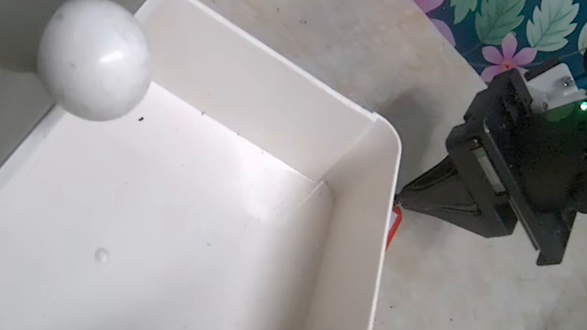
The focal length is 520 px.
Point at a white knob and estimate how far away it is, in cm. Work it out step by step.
Location: (94, 43)
Edge pixels: (37, 59), (149, 59)
Apparent size = 149 - 37 = 112 px
Real size ≈ 2.7 cm
Distance = focal length * real size / apparent size = 520 * 2.7 / 112 = 12.5 cm
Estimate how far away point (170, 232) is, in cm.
22.4
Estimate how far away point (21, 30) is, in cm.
13.1
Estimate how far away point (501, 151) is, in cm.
29.0
